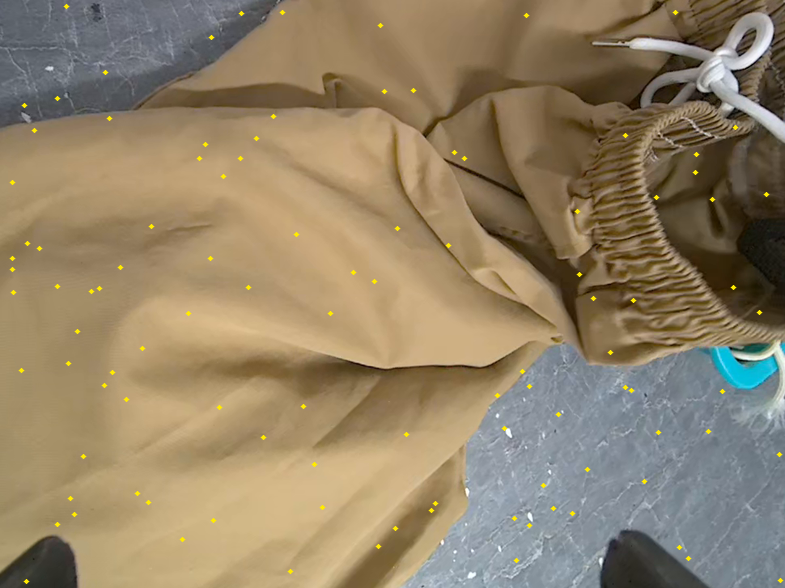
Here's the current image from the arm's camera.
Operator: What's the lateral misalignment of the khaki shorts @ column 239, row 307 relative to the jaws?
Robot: 47 mm to the left, approximately.
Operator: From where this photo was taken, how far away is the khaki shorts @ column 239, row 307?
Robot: Around 263 mm.
